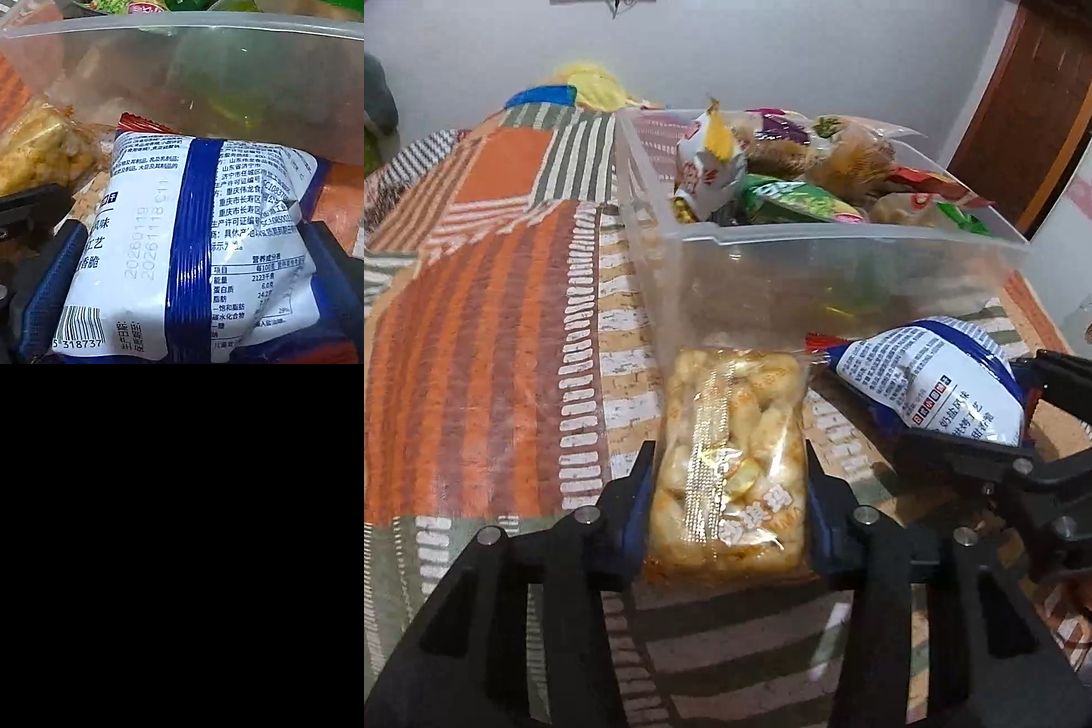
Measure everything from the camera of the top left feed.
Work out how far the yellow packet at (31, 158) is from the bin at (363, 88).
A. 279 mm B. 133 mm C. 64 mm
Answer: B
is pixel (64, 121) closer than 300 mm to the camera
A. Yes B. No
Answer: A
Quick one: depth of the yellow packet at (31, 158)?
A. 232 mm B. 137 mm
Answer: B
